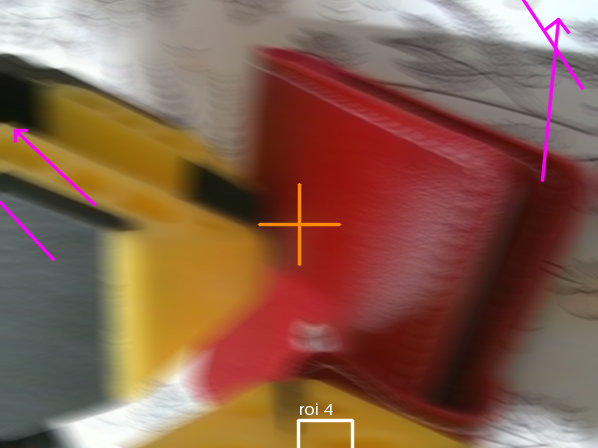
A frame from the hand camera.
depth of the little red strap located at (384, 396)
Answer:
3.4 inches
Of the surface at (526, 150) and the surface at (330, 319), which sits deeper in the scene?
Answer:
The surface at (330, 319)
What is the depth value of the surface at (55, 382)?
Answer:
3.6 inches
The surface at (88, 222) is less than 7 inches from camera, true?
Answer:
Yes
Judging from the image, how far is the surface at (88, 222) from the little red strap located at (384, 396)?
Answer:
2.2 inches
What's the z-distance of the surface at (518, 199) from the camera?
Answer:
3.3 inches
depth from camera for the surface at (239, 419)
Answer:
3.0 inches
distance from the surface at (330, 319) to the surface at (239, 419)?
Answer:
1.4 inches
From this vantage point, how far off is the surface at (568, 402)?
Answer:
3.7 inches
